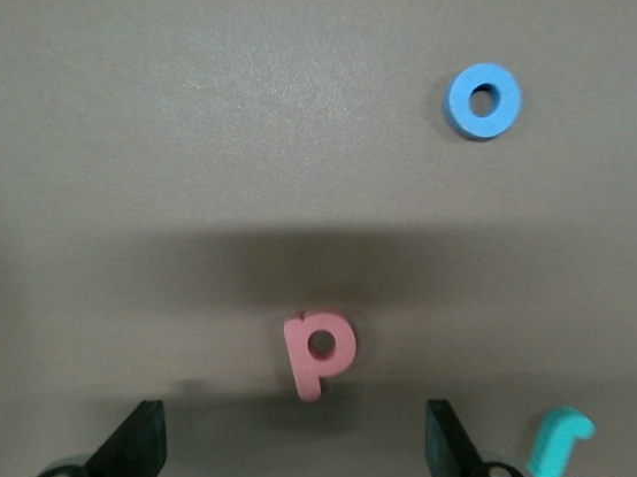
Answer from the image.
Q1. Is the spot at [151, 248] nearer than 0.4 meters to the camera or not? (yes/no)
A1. Yes.

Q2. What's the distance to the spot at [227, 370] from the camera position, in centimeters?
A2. 17.1 centimeters.

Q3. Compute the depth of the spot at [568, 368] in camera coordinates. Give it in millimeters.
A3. 174 millimeters.

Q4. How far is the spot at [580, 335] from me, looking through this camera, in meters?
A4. 0.172 meters.

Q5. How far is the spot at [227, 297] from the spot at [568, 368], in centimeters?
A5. 13.7 centimeters.

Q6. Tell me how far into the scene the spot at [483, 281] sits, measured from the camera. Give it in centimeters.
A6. 16.9 centimeters.

